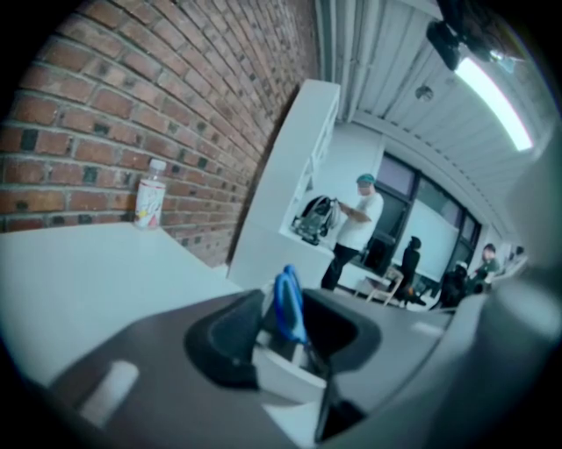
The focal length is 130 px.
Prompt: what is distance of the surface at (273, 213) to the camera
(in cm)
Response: 79.4 cm

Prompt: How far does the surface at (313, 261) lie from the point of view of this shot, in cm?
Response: 75.7 cm

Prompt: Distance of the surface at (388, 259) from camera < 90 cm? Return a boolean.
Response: false

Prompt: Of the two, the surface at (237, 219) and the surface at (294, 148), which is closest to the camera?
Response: the surface at (294, 148)

